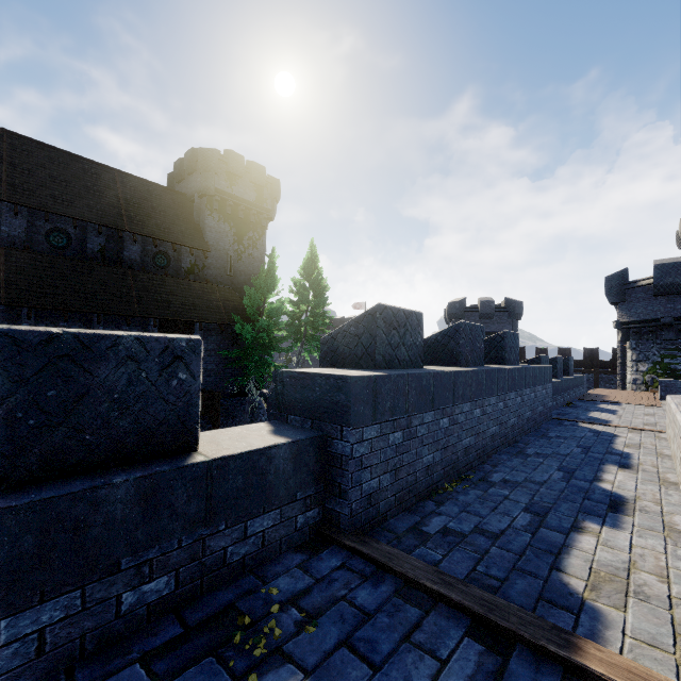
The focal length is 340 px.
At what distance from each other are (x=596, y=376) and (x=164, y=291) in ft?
118

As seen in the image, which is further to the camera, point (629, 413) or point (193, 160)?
point (193, 160)

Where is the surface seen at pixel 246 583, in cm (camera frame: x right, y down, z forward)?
(-77, 200, 279)

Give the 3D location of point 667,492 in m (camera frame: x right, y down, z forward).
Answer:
(4.81, 2.23, 5.01)

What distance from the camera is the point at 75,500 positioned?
81.6 inches

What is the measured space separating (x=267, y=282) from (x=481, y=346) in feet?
62.8

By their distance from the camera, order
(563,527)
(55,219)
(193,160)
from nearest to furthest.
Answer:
(563,527) → (55,219) → (193,160)

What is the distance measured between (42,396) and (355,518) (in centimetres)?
291

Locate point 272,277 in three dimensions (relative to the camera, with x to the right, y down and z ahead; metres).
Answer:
(-4.90, -4.59, 24.69)

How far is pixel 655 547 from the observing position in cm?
351

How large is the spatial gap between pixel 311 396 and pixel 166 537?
1.89 m

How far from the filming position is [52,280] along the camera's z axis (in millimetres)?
18844

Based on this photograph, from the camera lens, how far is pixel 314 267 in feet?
97.3

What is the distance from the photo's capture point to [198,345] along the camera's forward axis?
293cm

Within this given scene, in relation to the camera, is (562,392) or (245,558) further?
(562,392)

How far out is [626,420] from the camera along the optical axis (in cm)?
1074

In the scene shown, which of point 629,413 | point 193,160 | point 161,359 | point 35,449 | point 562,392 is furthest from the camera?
point 193,160

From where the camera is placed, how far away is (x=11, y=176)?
19.9 meters

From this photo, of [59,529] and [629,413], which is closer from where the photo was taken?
[59,529]

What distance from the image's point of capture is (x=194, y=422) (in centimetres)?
290

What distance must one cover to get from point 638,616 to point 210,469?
3.44 metres

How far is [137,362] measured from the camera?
258cm

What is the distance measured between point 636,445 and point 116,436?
33.1 ft
